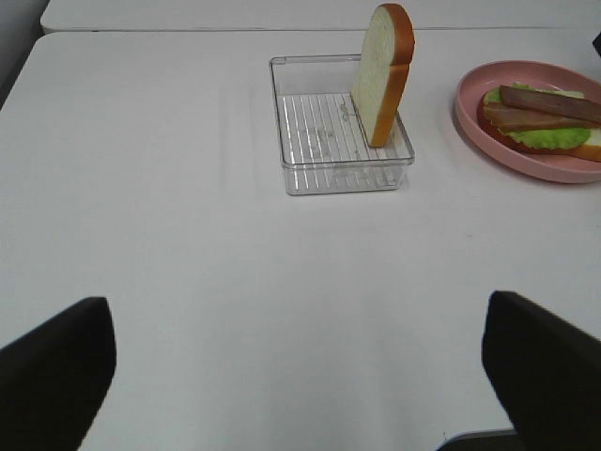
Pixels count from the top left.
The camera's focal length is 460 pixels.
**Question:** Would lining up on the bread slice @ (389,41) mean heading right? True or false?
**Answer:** true

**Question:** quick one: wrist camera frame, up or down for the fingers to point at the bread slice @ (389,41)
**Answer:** up

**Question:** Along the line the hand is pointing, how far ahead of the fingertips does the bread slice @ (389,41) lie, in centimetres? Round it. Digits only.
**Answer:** 38

